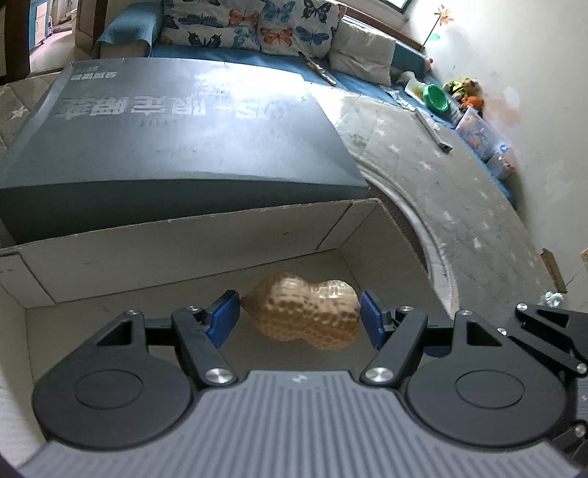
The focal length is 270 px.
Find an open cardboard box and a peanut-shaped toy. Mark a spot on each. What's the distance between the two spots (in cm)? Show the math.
Open cardboard box: pixel (147, 257), depth ≈ 13.9 cm
Peanut-shaped toy: pixel (307, 313), depth ≈ 13.8 cm
Difference across the image ≈ 9.5 cm
Depth difference = 13.9 - 13.8 = 0.1 cm
Straight-line distance = √(difference across the image² + depth difference²) = √(9.5² + 0.1²) = 9.5 cm
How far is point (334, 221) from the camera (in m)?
0.203
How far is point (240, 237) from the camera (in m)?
0.166
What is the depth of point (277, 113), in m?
0.221
